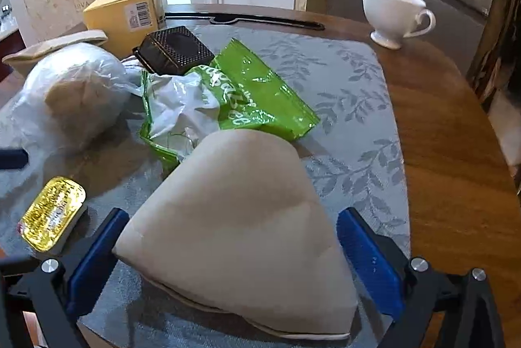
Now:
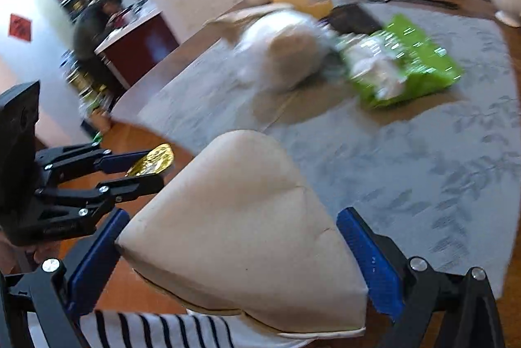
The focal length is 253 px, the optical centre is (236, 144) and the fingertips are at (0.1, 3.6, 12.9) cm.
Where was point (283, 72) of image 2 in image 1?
[67, 130]
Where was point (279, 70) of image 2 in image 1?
[62, 128]
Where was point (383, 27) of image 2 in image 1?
[212, 58]
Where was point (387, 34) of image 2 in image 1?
[211, 69]
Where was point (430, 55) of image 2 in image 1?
[272, 96]
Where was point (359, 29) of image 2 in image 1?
[180, 61]
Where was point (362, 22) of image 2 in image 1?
[186, 52]
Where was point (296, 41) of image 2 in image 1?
[78, 89]
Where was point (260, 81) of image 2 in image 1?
[44, 141]
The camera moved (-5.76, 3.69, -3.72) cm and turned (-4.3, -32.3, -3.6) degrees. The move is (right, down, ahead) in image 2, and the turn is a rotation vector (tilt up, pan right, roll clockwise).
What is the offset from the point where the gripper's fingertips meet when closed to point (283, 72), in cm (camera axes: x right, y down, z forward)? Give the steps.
Same point in image 1: (67, 130)
Lens distortion: too large to triangulate
Depth ≈ 20.1 cm
Right of the camera ≈ 3.8 cm
Down from the camera ≈ -5.9 cm
Offset = (right, down, depth) - fingertips = (3.8, -5.9, 20.1) - (0.1, 3.6, 12.9) = (3.7, -9.5, 7.2) cm
Is that point where the fingertips would close? no
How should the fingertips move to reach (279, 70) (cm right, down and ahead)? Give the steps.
Same point in image 1: (62, 128)
Lens distortion: too large to triangulate
Depth ≈ 20.0 cm
Right of the camera ≈ 3.5 cm
Down from the camera ≈ -6.1 cm
Offset = (right, down, depth) - fingertips = (3.5, -6.1, 20.0) - (0.1, 3.6, 12.9) = (3.4, -9.7, 7.1) cm
Is that point where the fingertips would close? no
